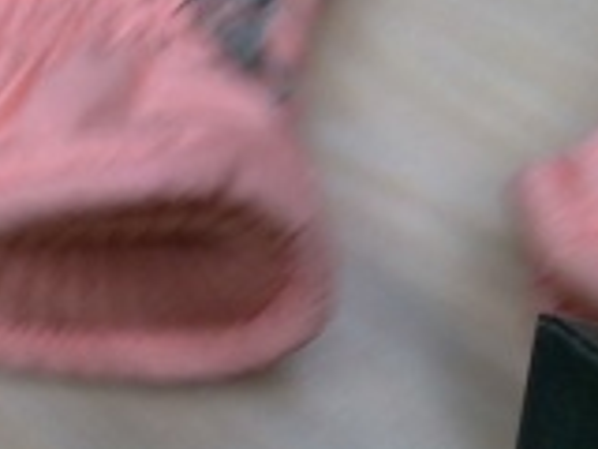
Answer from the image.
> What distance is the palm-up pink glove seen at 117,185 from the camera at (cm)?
12.1 centimetres.
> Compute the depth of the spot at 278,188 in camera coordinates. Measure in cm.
13.1 centimetres.
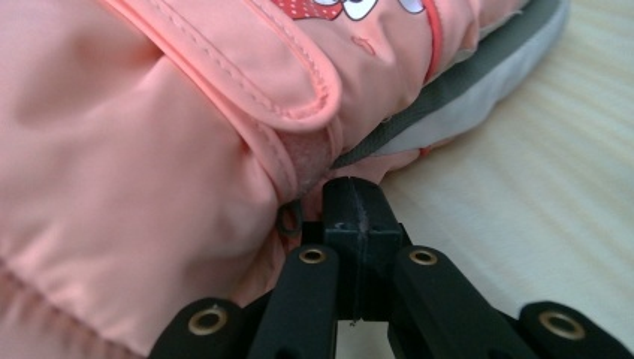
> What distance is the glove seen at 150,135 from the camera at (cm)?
6.9 centimetres.
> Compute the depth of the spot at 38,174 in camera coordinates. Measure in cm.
6.3 centimetres.
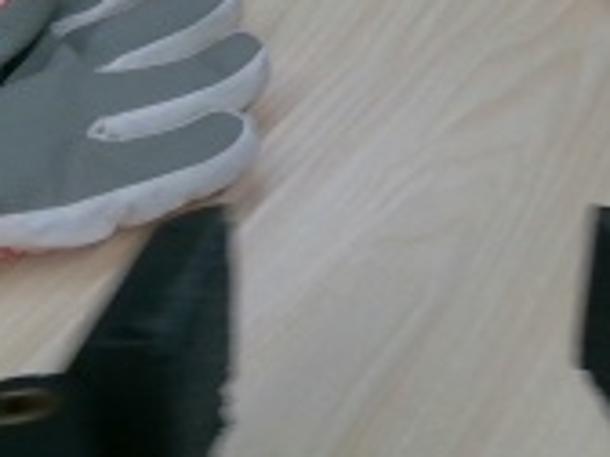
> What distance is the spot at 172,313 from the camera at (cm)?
7.8 centimetres.
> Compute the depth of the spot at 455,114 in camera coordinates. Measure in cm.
29.7 centimetres.
